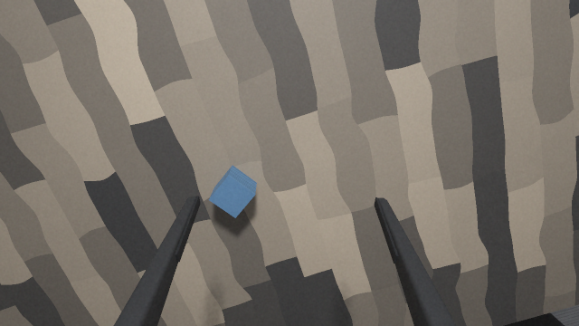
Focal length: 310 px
> The cube located at (233, 191) — depth?
About 0.191 meters.
> How far is the cube located at (233, 191) from the surface at (295, 252)?
About 0.075 meters.
> The surface at (164, 33) from the surface at (313, 52), distance?
About 0.089 meters.
> Is it more than 0.08 meters from the camera to the surface at (313, 52)? Return a boolean.
True
> Depth of the surface at (28, 191) from the viewer?
About 0.205 meters.
> Is the surface at (204, 246) nearer to the camera than the surface at (164, 33), or the other way round?
The surface at (164, 33).
> Depth check: which is nearer the camera, the surface at (295, 252) or the surface at (276, 38)?
The surface at (276, 38).
> Measure how far the surface at (204, 246) and the surface at (245, 310) are from each other.
About 0.066 meters.
